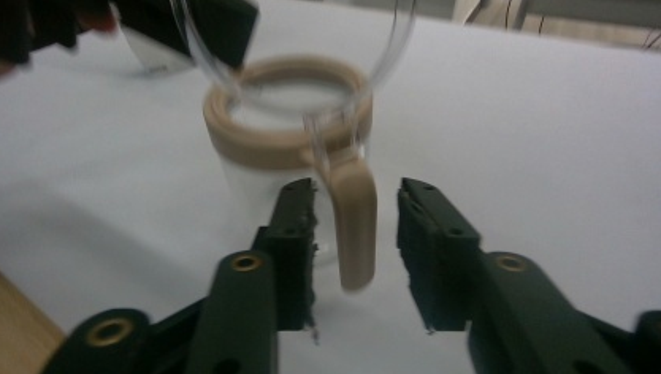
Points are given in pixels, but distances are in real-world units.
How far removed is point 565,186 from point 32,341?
33.0 cm

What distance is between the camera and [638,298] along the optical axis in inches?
7.05

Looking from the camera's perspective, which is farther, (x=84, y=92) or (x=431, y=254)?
(x=84, y=92)

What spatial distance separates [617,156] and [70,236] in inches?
15.28

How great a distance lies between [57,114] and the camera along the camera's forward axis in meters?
0.327

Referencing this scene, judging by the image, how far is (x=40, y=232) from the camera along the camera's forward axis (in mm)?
226

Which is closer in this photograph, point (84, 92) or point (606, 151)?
point (606, 151)

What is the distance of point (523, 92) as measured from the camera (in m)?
0.322

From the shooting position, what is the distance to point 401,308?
0.181 metres

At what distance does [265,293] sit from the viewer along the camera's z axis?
6.1 cm

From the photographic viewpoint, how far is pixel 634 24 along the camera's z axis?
136.7cm

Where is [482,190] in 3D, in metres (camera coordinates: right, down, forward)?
(0.104, 0.003, 0.237)

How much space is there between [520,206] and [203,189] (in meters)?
0.218

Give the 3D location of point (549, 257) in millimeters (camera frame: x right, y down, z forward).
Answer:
(126, 41, 198)

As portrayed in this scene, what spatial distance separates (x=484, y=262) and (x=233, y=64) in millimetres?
143

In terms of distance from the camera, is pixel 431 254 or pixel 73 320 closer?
pixel 431 254

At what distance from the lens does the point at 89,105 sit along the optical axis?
1.107ft
